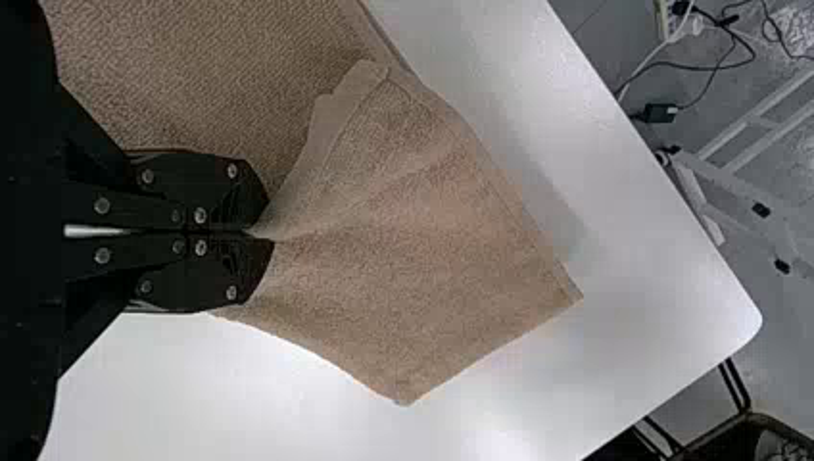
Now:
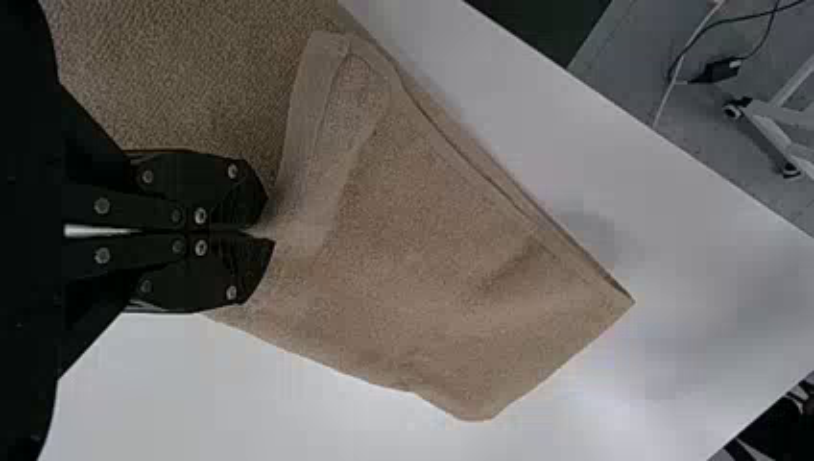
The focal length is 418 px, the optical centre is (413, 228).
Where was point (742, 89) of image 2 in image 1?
[673, 136]
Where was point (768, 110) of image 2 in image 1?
[692, 162]
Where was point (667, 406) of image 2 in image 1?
[507, 404]
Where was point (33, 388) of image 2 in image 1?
on the gripper
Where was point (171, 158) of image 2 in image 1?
on the gripper
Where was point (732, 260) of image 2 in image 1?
[605, 218]
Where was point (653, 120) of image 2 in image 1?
hidden
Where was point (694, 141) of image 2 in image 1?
hidden
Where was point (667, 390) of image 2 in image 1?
[509, 383]
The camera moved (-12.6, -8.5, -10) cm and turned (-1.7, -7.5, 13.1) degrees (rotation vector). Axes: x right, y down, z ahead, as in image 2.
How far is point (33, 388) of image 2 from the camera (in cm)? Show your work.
Match in image 1: it moves with the camera, so can't triangulate
Depth ≈ 7.8 cm
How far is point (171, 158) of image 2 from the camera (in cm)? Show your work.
Match in image 1: it moves with the camera, so can't triangulate
Depth ≈ 14.4 cm
